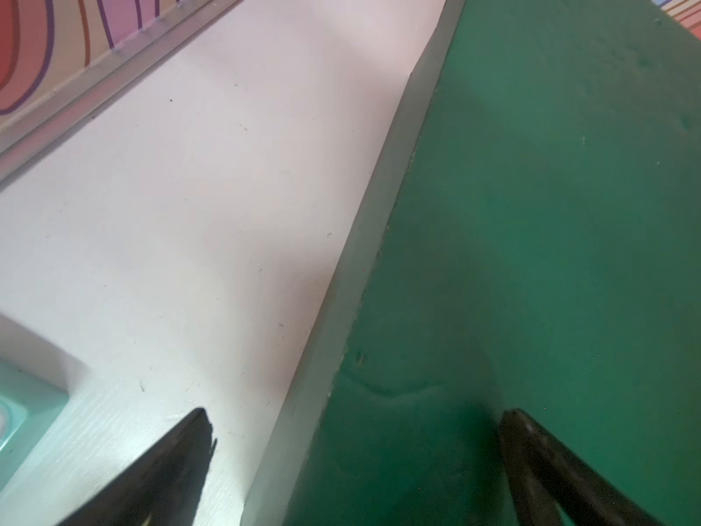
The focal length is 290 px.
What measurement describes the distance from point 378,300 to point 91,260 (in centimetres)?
18.4

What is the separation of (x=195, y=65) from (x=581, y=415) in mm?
290

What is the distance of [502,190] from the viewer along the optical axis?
11.5 centimetres

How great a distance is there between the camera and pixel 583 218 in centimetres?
12.1

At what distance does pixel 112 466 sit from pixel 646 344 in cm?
26.0

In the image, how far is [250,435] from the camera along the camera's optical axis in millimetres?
181

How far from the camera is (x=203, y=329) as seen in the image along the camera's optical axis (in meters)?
0.185

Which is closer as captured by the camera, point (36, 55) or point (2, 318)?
point (2, 318)

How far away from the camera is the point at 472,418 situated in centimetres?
9.2

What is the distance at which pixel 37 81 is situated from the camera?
0.720ft

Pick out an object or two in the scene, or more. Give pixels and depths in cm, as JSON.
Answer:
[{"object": "lid", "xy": [567, 273], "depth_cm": 11.2}]

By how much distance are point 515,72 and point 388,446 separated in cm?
15.1

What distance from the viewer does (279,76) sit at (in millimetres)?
231

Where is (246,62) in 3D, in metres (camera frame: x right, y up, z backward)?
(-0.081, 0.145, -0.226)

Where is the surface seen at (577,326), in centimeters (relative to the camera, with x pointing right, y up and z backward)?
(8.4, -2.2, -10.8)

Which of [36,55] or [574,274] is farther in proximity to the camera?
[36,55]

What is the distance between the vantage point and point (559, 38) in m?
0.142

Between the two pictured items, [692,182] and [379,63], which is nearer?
[692,182]
